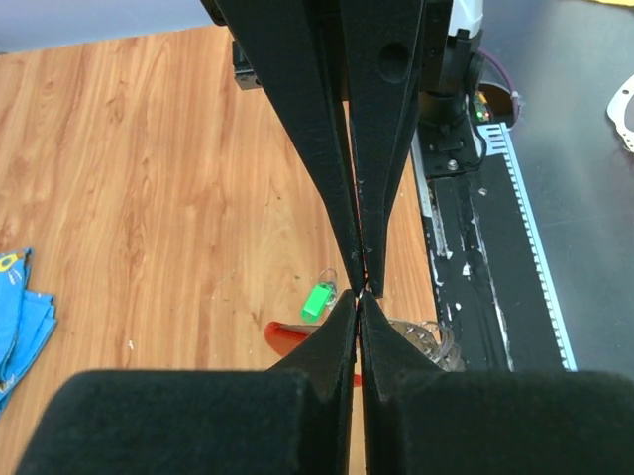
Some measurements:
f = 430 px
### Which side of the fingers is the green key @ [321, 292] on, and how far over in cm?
My estimate is 4.6 centimetres to the left.

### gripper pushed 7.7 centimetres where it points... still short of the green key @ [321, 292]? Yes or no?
yes

